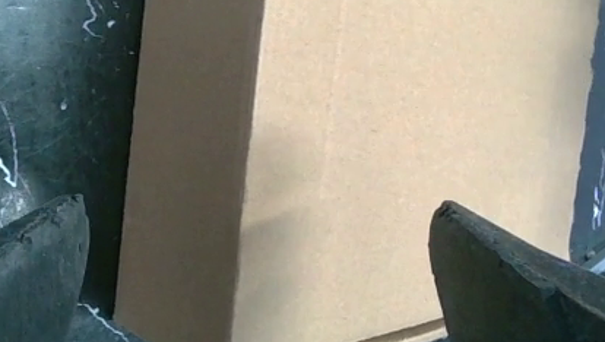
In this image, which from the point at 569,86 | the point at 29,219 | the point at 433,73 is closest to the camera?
the point at 29,219

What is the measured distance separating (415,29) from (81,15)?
0.104 m

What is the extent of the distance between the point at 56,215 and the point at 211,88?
0.056 m

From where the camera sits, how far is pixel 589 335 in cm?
8.1

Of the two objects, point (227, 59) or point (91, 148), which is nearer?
point (227, 59)

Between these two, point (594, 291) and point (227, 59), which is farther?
point (227, 59)

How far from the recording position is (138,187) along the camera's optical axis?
0.624 ft

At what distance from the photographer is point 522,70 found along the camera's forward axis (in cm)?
26.3

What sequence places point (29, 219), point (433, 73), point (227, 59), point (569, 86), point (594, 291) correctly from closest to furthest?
point (594, 291) → point (29, 219) → point (227, 59) → point (433, 73) → point (569, 86)

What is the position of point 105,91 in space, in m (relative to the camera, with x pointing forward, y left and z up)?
(0.191, 0.061, 0.025)

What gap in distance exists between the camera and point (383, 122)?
0.195 meters

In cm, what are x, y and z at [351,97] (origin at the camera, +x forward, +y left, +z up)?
(18.2, -1.4, 2.1)

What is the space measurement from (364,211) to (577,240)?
1.282 ft

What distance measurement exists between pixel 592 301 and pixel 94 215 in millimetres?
148

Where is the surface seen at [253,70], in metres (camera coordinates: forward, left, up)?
(0.155, 0.012, 0.025)

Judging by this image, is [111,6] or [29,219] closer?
[29,219]

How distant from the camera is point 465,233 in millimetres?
129

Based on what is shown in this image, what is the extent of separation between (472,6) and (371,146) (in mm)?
74

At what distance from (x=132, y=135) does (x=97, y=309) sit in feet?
0.186

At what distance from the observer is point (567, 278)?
10.0cm

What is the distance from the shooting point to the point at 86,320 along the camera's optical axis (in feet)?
0.649

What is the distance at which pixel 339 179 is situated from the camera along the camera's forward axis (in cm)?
18.2

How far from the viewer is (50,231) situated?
124 millimetres
